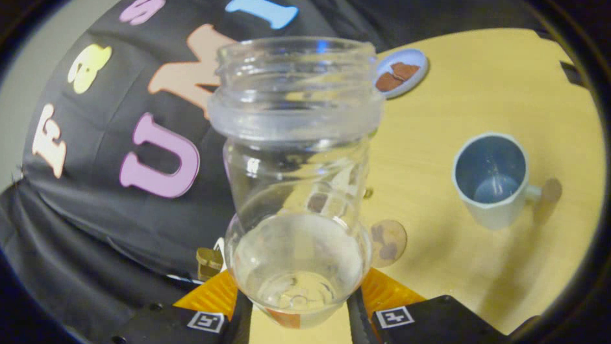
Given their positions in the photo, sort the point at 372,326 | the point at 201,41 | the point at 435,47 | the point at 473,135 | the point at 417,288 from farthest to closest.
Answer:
the point at 201,41, the point at 435,47, the point at 473,135, the point at 417,288, the point at 372,326

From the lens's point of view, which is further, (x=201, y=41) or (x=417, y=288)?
(x=201, y=41)

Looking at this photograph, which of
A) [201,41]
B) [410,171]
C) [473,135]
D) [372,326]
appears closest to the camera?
[372,326]

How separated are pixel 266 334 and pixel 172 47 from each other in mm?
1072

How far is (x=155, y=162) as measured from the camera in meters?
0.61

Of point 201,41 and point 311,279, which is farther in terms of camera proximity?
point 201,41

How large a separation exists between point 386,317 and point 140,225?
88.2 cm

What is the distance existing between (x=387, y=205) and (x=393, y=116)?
0.24 meters

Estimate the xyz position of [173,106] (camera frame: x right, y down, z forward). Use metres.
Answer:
(-0.455, -0.264, 0.600)

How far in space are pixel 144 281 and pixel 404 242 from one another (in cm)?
85.6

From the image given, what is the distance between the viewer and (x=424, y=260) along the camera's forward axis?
0.23 metres

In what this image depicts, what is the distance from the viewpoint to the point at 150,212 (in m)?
0.63

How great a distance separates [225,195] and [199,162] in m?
0.17

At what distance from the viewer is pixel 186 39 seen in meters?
0.56

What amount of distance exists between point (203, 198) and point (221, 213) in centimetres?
9.3

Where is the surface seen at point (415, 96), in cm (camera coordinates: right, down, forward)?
(25.2, -19.9, 41.2)

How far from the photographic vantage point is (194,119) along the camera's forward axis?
63.7 centimetres

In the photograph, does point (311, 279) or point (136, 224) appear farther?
point (136, 224)

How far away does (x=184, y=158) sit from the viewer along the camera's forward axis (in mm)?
651

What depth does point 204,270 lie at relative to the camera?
0.37 meters

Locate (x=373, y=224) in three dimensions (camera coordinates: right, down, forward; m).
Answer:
(0.117, 0.104, 0.346)

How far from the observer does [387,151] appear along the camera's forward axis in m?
0.41

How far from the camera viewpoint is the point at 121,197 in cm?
57.6
